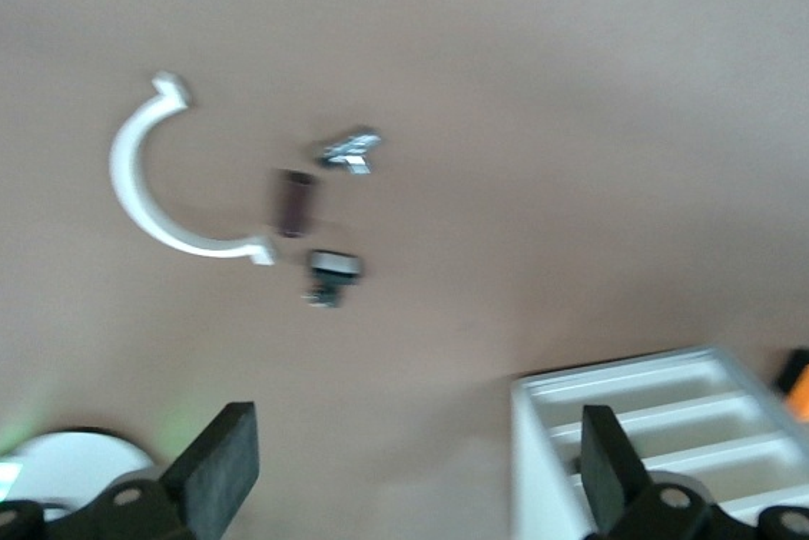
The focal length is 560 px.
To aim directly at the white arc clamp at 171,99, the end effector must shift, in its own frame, up.
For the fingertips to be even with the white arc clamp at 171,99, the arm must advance 33.0 cm.
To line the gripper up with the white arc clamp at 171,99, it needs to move 23.7 cm left.
